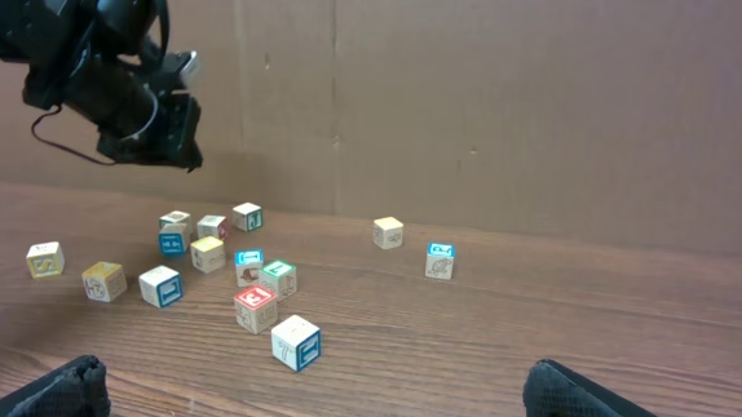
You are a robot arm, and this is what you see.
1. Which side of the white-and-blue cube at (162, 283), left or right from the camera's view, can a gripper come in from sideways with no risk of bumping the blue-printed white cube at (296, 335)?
Left
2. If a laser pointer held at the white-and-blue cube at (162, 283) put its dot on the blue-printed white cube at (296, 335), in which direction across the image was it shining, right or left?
Right
